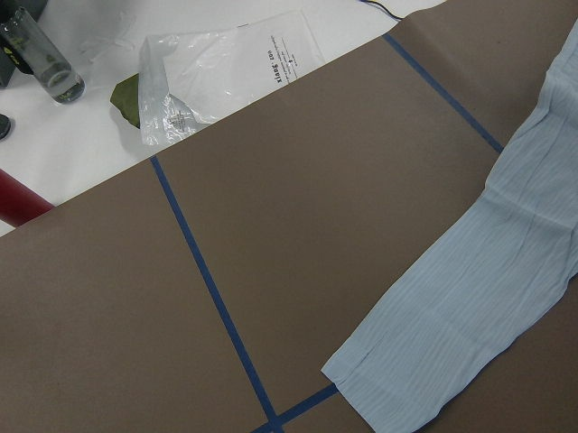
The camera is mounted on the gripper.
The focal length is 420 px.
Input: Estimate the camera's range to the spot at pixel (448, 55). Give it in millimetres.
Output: Roughly 612 mm from the viewpoint.
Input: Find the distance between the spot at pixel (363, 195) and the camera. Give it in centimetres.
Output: Close to 53.8 cm.
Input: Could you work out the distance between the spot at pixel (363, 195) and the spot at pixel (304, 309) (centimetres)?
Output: It comes to 16.4 cm.
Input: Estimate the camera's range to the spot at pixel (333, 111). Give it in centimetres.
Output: It's about 60.2 cm away.
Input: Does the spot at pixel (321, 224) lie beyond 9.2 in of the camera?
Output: yep
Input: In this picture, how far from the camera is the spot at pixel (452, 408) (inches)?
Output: It's roughly 16.6 in from the lens.
